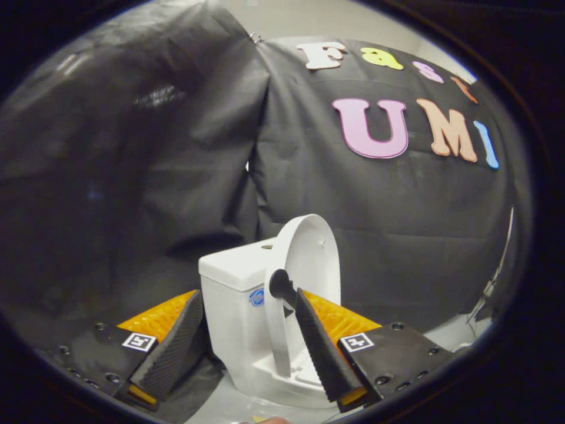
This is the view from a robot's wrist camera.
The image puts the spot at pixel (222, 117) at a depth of 50.7 centimetres.
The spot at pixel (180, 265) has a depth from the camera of 37.1 centimetres.
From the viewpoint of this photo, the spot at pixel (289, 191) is 72.9 centimetres away.
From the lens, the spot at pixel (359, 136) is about 65.5 centimetres away.
